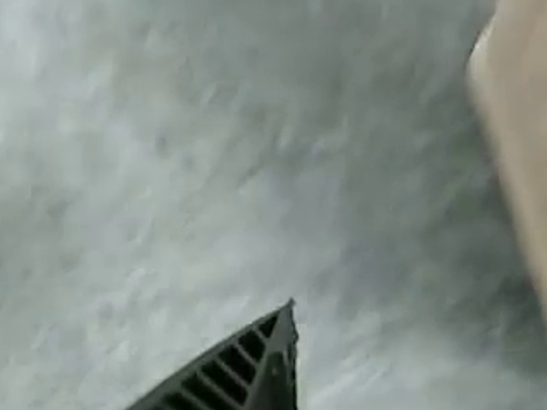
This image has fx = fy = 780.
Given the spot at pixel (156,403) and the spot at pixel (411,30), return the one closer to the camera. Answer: the spot at pixel (156,403)
